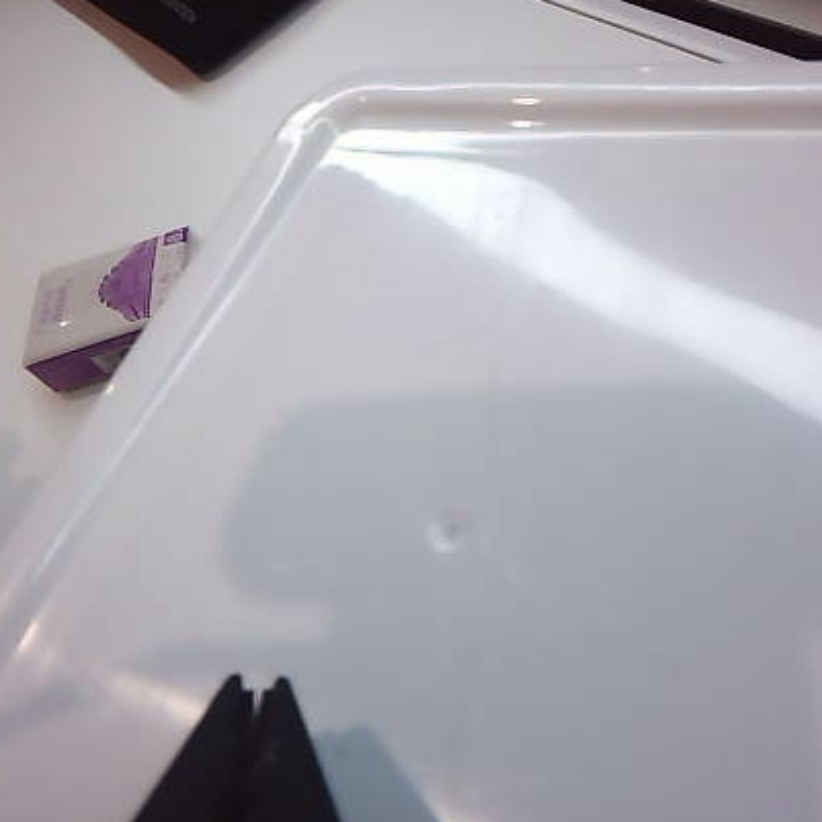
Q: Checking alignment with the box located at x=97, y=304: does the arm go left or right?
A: Left, I think.
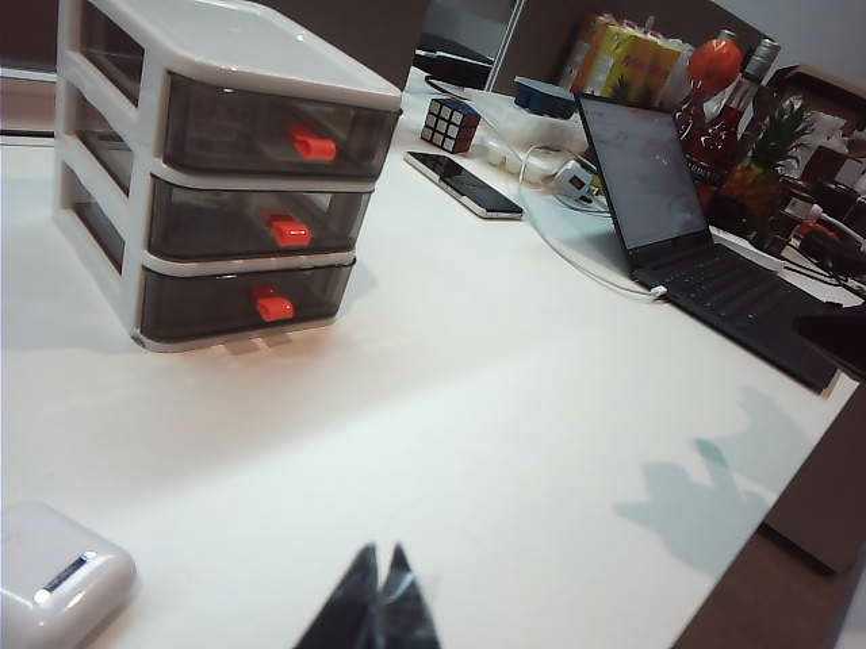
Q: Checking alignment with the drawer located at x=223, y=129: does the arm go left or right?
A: Left, I think.
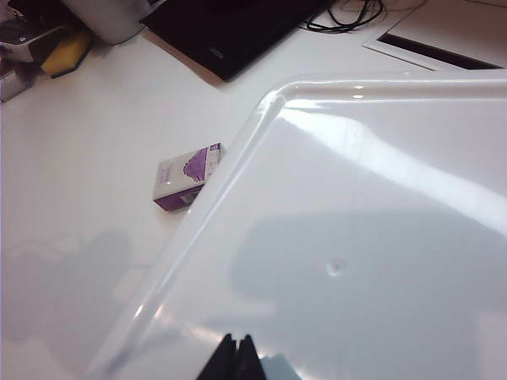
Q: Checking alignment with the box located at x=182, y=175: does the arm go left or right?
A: Left, I think.
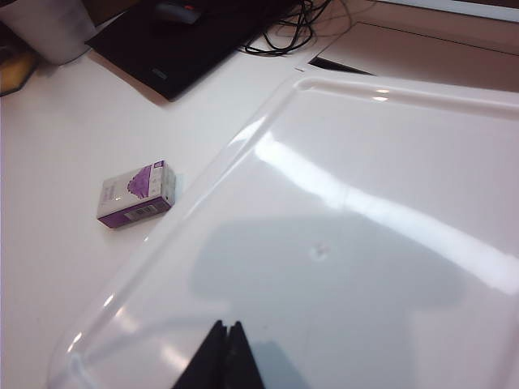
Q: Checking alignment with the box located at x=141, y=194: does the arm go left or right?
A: Left, I think.
